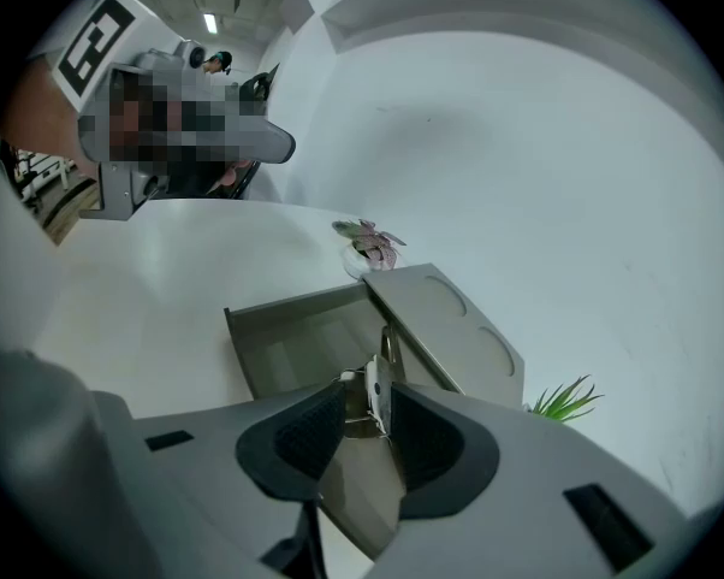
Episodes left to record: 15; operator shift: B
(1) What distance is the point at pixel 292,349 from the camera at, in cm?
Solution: 15.9 centimetres
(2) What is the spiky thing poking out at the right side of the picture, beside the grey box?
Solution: It is a green plant with thin, pointed leaves.
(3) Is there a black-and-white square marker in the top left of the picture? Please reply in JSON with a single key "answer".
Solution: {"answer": "yes"}
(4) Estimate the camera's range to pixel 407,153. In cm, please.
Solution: 35.1 centimetres
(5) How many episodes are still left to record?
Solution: 15 episodes
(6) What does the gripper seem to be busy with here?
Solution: It seems to be handling something small at an open grey drawer on a white table.
